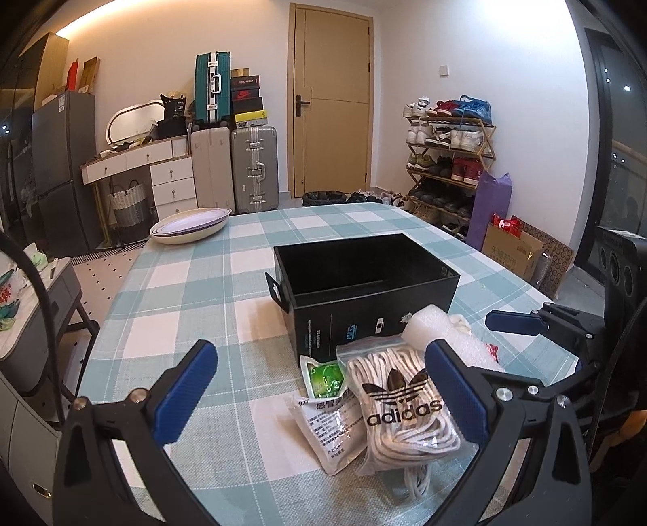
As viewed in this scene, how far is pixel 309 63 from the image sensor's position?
1799 millimetres

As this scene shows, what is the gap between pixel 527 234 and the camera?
101.1cm

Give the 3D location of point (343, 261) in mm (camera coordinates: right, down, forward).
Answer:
(27, -9, 314)

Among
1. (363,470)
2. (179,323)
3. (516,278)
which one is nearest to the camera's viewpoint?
(363,470)

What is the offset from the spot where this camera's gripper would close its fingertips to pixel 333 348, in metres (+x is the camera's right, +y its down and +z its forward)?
(0.011, 0.040, 0.092)

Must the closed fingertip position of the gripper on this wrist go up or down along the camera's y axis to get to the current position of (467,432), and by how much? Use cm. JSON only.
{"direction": "down", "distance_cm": 2.3}

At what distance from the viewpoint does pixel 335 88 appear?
2025mm

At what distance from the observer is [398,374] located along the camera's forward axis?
0.15 m

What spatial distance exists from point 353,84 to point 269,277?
2.66 metres

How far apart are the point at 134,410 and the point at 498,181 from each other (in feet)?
5.27

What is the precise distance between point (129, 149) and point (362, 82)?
229.4 centimetres

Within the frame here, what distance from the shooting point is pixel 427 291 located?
227 millimetres

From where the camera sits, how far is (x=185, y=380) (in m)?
0.08

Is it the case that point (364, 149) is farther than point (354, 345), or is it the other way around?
point (364, 149)

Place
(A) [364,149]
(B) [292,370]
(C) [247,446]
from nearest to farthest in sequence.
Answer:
(C) [247,446], (B) [292,370], (A) [364,149]

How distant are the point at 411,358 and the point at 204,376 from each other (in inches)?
5.32

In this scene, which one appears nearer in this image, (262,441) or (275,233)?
(262,441)

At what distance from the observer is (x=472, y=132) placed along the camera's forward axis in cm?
112.9

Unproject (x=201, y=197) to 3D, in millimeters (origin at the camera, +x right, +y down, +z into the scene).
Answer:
(-925, -545, 1689)

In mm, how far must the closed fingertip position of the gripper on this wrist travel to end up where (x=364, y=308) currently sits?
88

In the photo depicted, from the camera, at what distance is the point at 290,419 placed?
17.5cm

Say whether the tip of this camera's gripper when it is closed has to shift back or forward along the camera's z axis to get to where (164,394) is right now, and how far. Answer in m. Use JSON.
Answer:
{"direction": "back", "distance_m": 0.065}

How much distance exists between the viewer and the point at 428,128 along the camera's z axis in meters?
1.47

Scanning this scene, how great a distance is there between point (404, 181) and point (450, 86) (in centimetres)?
107.4

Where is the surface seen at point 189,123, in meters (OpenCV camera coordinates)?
(-1.012, -1.112, 1.459)

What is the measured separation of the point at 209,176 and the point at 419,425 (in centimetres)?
192.9

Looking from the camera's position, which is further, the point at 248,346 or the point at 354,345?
the point at 248,346
